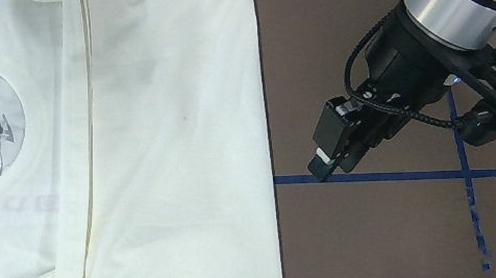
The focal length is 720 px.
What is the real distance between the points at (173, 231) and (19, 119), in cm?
23.0
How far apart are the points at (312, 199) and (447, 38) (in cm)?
33.6
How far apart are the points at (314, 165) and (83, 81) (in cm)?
32.6
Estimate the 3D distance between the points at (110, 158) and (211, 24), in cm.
21.3
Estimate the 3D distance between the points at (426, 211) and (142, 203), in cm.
33.2
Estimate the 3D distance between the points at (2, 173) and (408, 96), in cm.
46.3
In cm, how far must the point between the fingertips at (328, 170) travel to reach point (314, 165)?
3.2
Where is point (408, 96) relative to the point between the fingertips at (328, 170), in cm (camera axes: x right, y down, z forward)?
4.3, -7.2, -10.5
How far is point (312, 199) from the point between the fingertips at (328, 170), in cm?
15.7
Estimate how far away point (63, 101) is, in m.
0.865
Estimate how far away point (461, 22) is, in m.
0.542
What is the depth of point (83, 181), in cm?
81.6
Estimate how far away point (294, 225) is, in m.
0.819
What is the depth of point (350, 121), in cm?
58.8
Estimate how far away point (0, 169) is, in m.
0.824
